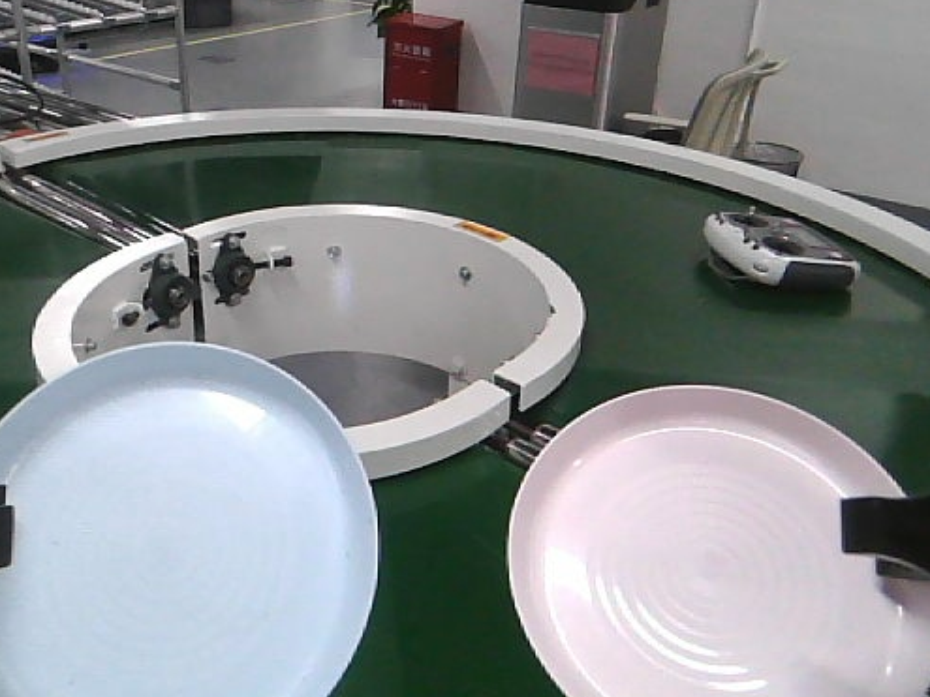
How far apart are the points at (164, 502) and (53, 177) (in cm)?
132.6
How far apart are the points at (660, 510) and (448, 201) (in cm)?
106.4
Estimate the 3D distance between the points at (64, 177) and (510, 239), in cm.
82.3
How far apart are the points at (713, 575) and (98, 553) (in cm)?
28.7
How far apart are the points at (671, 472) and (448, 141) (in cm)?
136.8
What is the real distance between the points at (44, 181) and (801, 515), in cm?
145.1
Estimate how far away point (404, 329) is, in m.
1.385
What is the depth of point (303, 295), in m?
1.383
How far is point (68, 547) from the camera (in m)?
0.410
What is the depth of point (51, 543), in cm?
41.1
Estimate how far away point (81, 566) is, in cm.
40.7
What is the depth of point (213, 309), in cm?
131.2
